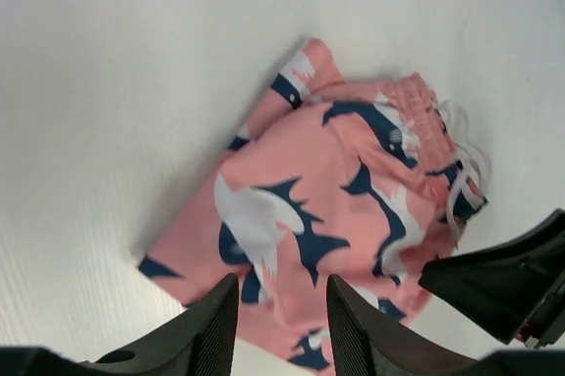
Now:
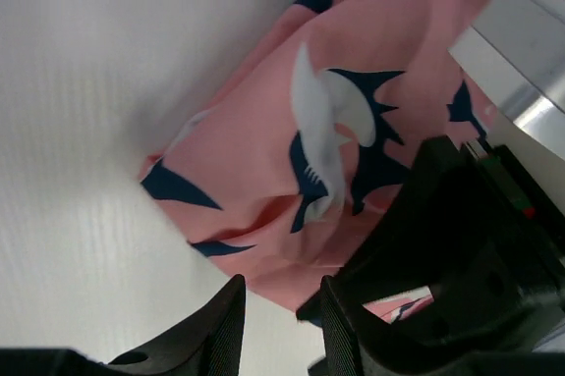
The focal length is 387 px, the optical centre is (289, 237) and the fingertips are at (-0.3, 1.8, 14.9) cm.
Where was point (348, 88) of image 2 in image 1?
[267, 197]
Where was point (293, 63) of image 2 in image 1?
[213, 186]
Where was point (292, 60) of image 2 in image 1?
[213, 184]
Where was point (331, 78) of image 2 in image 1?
[251, 192]
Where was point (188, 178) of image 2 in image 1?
[164, 261]
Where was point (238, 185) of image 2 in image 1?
[198, 262]
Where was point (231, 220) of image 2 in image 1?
[202, 284]
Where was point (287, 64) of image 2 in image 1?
[211, 187]
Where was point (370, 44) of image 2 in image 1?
[271, 163]
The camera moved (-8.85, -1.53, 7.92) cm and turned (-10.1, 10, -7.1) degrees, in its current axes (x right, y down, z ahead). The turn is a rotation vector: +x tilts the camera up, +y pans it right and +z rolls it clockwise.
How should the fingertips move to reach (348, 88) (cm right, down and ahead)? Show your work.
Same point in image 1: (267, 197)
Lens distortion: small
With the camera's turn undone = (267, 197) rotated by (10.1, -10, 7.1) degrees = (206, 117)
Parallax in x = 206 − 348 = -142 px
Pixels from centre = 206 − 289 = -83 px
Depth = (focal length × move right − pixels from centre × move ahead) ÷ parallax = (387 × (-8.85) − (-83) × 7.92) ÷ (-142) = (-3424.95 − (-657.36)) ÷ (-142) = -2767.59 ÷ (-142) = 19.5 cm
Right of the camera = (x − centre x) × depth ÷ focal length = (348 − 289) × 19.5 ÷ 387 = 3.0 cm
Down from the camera = (y − centre y) × depth ÷ focal length = (88 − 237) × 19.5 ÷ 387 = -7.5 cm
From the fingertips = (right, down, depth) − fingertips = (3.0, -7.5, 19.5) − (-0.3, 1.8, 14.9) = (3.3, -9.3, 4.6) cm
Is that point where the fingertips would close? no
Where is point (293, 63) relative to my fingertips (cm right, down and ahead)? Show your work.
Same point in image 1: (213, 186)
Lens distortion: small
With the camera's turn undone = (213, 186) rotated by (10.1, -10, 7.1) degrees = (147, 95)
Parallax in x = 147 − 293 = -146 px
Pixels from centre = 147 − 289 = -142 px
Depth = (focal length × move right − pixels from centre × move ahead) ÷ parallax = (387 × (-8.85) − (-142) × 7.92) ÷ (-146) = (-3424.95 − (-1124.64)) ÷ (-146) = -2300.31 ÷ (-146) = 15.8 cm
Right of the camera = (x − centre x) × depth ÷ focal length = (293 − 289) × 15.8 ÷ 387 = 0.2 cm
Down from the camera = (y − centre y) × depth ÷ focal length = (63 − 237) × 15.8 ÷ 387 = -7.1 cm
From the fingertips = (right, down, depth) − fingertips = (0.2, -7.1, 15.8) − (-0.3, 1.8, 14.9) = (0.5, -8.9, 0.9) cm
Is that point where the fingertips would close? no
